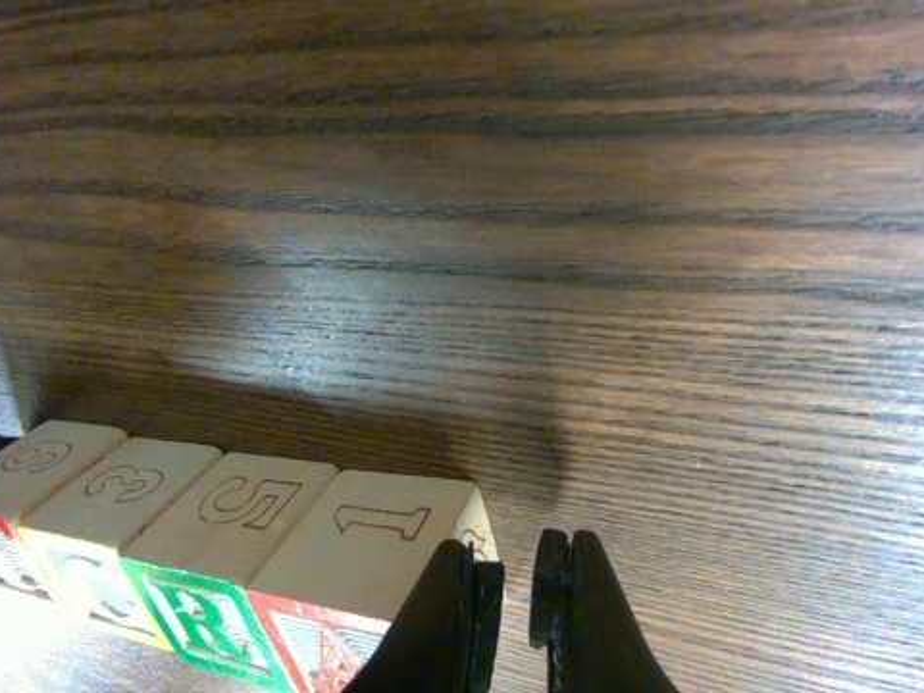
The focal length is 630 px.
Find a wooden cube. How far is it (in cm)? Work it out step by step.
Pixel: (81, 528)
Edges: (87, 616), (133, 439)
Span in pixels = √((133 − 87)² + (616 − 439)²) = 183 px
Physical span ≈ 3.7 cm
Distance = focal length × physical span / span in pixels = 630 × 3.7 / 183 = 12.7 cm
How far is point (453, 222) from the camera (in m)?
0.087
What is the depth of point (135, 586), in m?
0.114
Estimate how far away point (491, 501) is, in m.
0.113
